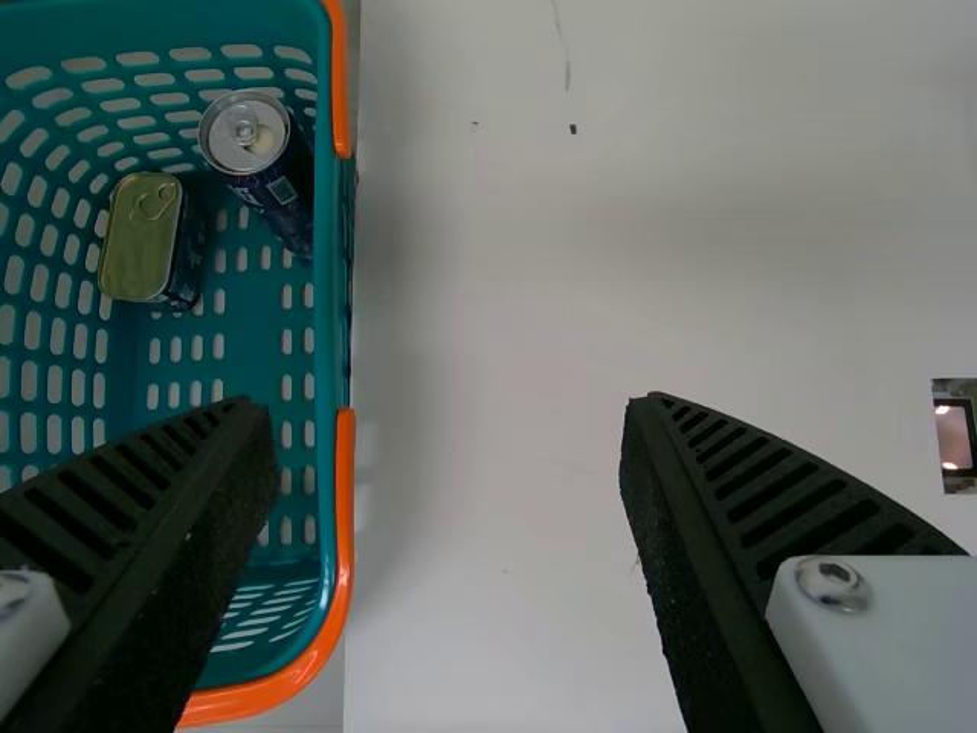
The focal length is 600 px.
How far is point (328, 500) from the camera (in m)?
0.254
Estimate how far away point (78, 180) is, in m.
0.433
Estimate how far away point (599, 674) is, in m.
0.296
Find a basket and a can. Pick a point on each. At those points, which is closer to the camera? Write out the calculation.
Basket: pixel (110, 83), depth ≈ 38.8 cm
Can: pixel (252, 144), depth ≈ 34.1 cm
Depths: 34.1 < 38.8
Closer: can
